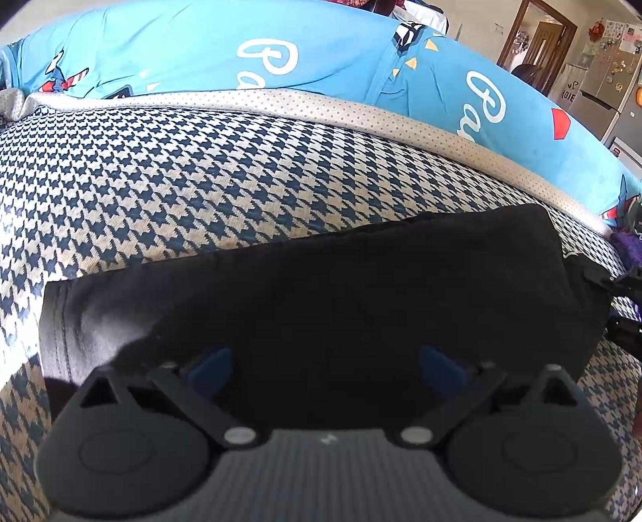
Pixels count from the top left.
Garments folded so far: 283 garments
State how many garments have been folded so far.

So far, 283 garments have been folded.

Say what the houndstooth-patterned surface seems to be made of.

Woven fabric

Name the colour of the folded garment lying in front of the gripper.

Black

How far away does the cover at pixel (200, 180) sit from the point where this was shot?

23.9 centimeters or so.

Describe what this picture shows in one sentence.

A dark gripper is held over a folded black garment lying on a houndstooth-patterned surface, with light blue printed fabric along the far edge and a room with a doorway and a fridge behind.

